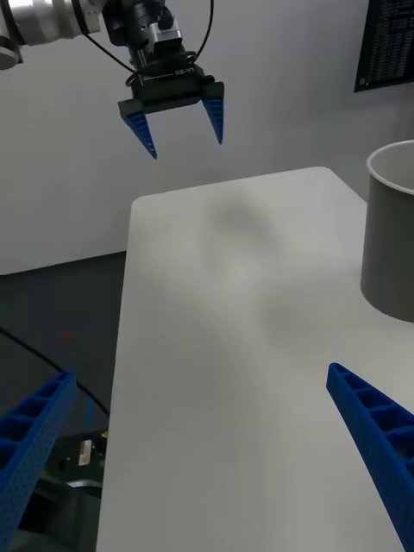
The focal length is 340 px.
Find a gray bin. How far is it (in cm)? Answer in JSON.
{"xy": [392, 233], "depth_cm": 47.0}
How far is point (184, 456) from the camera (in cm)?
42.3
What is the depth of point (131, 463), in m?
0.422
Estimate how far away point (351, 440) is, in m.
0.416
